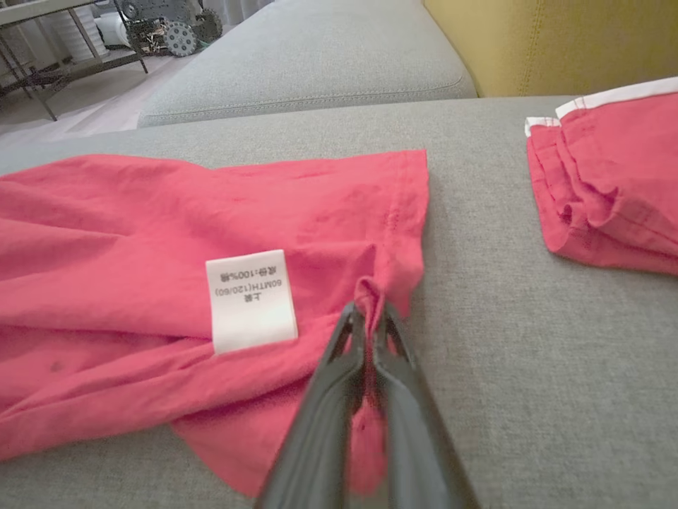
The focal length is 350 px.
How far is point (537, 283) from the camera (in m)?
0.159
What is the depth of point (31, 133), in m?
1.525
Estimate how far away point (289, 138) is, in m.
0.290
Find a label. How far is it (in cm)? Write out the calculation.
Pixel: (252, 301)
Endpoints: (242, 256), (257, 345)
Apparent size = √((257 - 242)² + (345 - 256)²) = 90 px
Real size ≈ 3.0 cm
Depth = focal length · real size / apparent size = 350 · 3.0 / 90 = 11.7 cm
